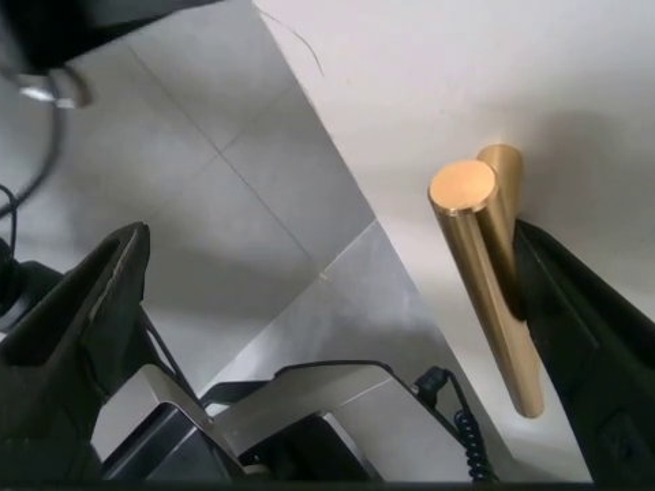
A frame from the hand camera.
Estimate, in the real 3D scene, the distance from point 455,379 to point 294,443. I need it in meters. Straight line: 0.277m.
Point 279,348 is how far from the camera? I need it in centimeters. 103.0cm from the camera.
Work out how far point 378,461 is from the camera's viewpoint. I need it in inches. Around 26.2in.
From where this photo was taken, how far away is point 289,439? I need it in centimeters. Roughly 67.7cm from the viewpoint.
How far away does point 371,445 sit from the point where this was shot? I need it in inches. Estimated at 26.5in.
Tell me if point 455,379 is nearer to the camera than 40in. yes
